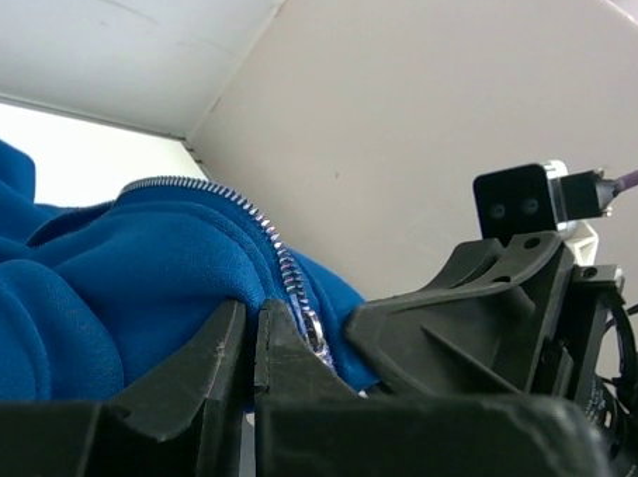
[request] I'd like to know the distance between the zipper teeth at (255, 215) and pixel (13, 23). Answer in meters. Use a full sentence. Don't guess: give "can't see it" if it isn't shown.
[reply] Between the zipper teeth at (255, 215) and pixel (13, 23), the distance is 0.652 meters.
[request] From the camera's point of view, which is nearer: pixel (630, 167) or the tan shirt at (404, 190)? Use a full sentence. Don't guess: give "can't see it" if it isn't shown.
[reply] can't see it
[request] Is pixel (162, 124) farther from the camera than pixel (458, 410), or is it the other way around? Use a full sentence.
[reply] As for pixel (162, 124) and pixel (458, 410), the farther away is pixel (162, 124).
